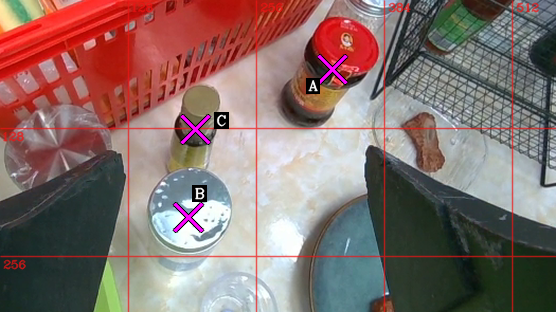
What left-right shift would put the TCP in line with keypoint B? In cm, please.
3.5 left

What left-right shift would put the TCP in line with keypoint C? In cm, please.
3.7 left

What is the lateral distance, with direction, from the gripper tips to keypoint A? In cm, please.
8.4 right

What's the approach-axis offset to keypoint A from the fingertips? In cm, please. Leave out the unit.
19.6

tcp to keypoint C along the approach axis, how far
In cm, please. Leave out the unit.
11.8

